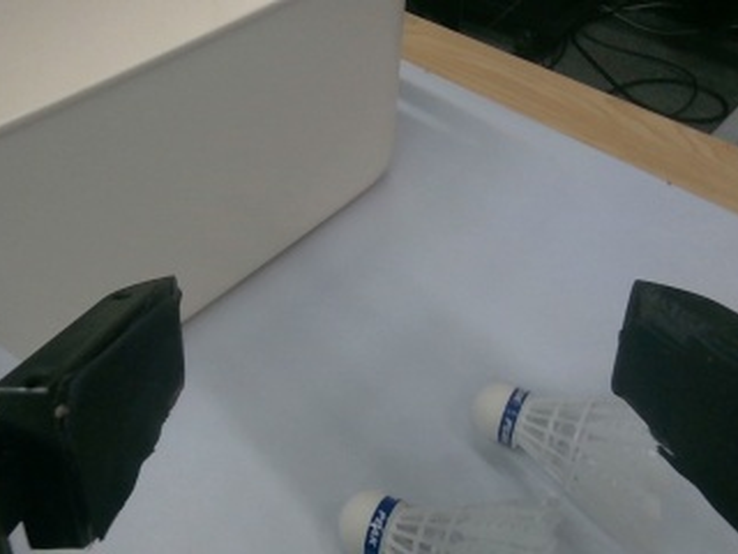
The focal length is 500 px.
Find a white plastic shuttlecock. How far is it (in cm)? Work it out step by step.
Position in the image: (386, 527)
Opposite edges: (340, 522), (556, 522)
Apparent size = 556 - 340 = 216 px
True size ≈ 7.9 cm
Depth = focal length · true size / apparent size = 500 · 7.9 / 216 = 18.3 cm
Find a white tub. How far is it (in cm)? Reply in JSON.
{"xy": [111, 144], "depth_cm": 17.1}
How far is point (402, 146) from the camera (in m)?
0.35
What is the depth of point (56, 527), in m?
0.06
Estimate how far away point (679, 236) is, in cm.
29.7
